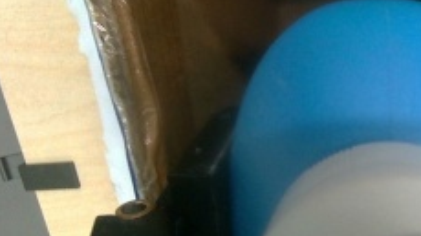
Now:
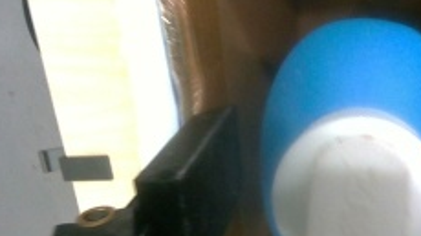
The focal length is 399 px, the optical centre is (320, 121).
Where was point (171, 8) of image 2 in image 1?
[105, 9]
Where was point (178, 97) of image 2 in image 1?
[124, 127]
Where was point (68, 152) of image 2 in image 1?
[28, 160]
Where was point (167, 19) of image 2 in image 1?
[101, 25]
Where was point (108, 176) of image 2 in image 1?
[75, 184]
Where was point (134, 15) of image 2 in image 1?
hidden
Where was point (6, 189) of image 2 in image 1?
out of view
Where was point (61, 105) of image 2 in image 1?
[16, 107]
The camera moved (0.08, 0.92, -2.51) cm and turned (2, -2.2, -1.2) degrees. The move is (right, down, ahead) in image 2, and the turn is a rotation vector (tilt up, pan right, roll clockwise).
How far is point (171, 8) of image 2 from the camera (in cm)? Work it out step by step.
In image 1: (105, 9)
Lens distortion: small
Corrected for the turn = (105, 9) rotated by (-2, 2.2, 1.2) degrees = (128, 22)
Parallax in x = 128 - 171 = -43 px
Pixels from centre = 128 - 320 = -192 px
Depth = (focal length · move right - pixels from centre · move ahead) / parallax = (399 · 0.08 - (-192) · (-2.51)) / (-43) = (31.92 - 481.92) / (-43) = -450 / (-43) = 10.5 cm
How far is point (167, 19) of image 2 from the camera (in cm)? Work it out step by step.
In image 1: (101, 25)
Lens distortion: small
Corrected for the turn = (101, 25) rotated by (-2, 2.2, 1.2) degrees = (124, 37)
Parallax in x = 124 - 167 = -43 px
Pixels from centre = 124 - 320 = -196 px
Depth = (focal length · move right - pixels from centre · move ahead) / parallax = (399 · 0.08 - (-196) · (-2.51)) / (-43) = (31.92 - 491.96) / (-43) = -460.04 / (-43) = 10.7 cm
